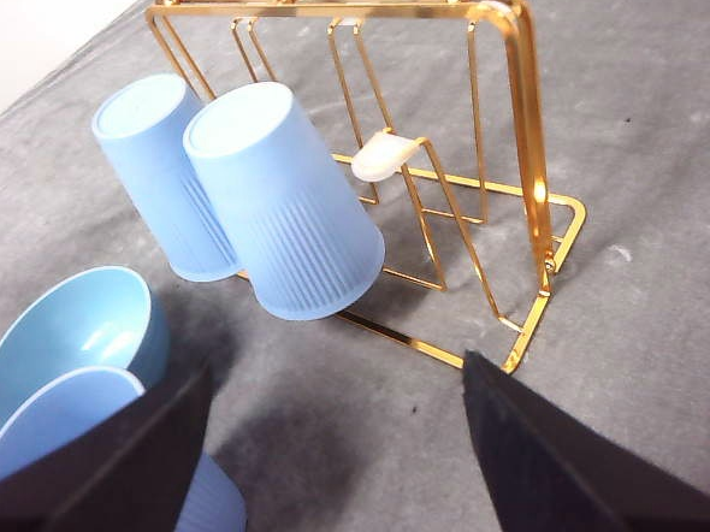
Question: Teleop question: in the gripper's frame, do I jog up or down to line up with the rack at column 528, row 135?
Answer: Up.

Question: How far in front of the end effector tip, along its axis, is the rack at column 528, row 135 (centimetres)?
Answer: 12.2cm.

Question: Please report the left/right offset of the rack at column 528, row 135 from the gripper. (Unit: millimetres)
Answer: Right by 80mm.

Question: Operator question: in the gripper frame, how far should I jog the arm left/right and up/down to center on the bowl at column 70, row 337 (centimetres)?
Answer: Left by 18.3cm and down by 12.6cm.

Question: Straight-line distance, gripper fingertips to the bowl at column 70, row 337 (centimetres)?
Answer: 31.5cm.

